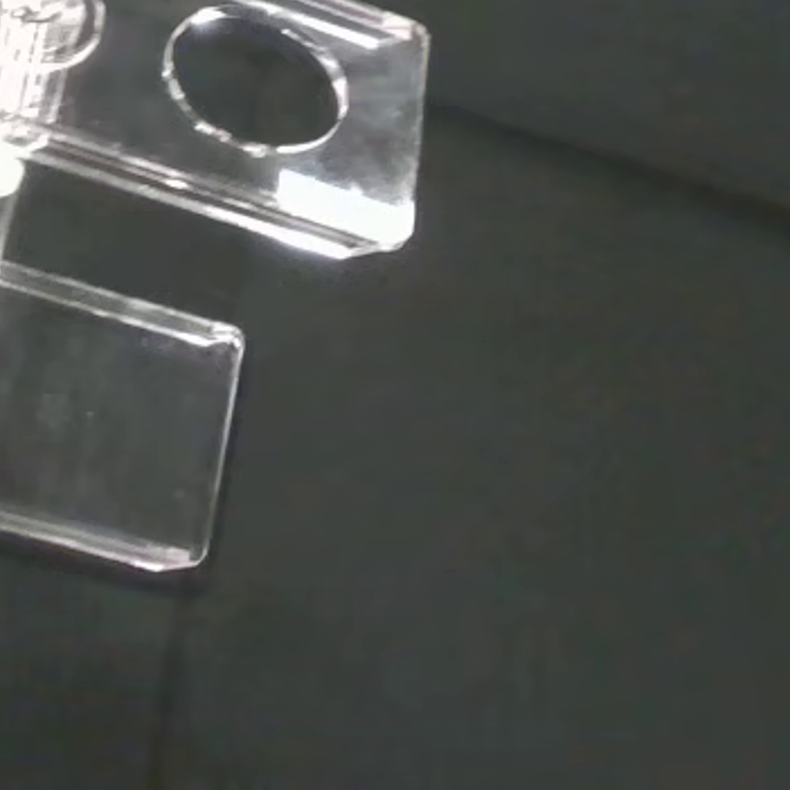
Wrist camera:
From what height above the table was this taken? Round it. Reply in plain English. The camera is at 43 cm.
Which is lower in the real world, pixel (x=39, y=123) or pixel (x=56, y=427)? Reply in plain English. It's pixel (x=56, y=427).
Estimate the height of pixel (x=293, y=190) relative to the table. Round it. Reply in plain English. Its height is 19 cm.
